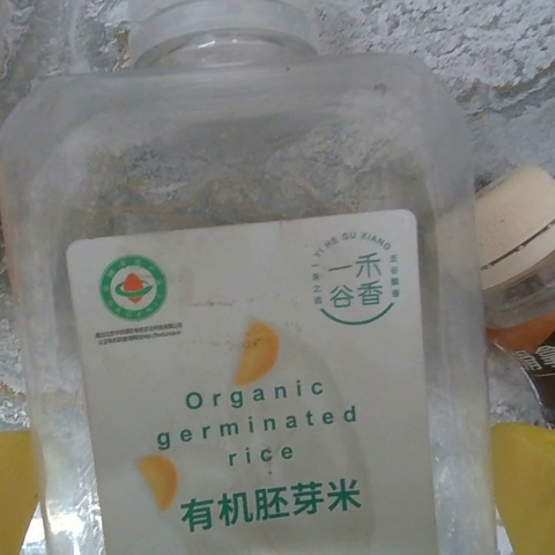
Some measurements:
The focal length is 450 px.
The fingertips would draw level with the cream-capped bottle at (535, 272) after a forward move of 1 in.
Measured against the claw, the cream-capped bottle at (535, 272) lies right.
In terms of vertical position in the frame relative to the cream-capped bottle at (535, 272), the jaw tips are further down.
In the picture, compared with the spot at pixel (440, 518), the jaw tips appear higher.
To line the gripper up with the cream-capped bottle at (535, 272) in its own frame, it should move 3 in to the right and 1 in up.
